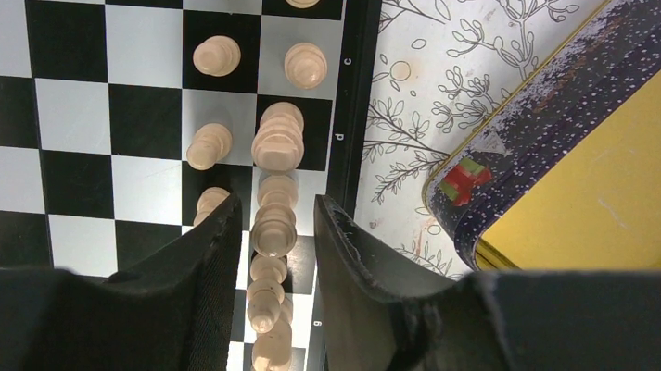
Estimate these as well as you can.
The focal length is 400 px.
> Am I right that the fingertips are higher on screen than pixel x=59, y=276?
yes
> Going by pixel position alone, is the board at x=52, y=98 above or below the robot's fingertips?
above
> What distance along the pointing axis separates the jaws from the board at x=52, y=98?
4.6 cm
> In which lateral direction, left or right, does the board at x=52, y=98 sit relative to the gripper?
left
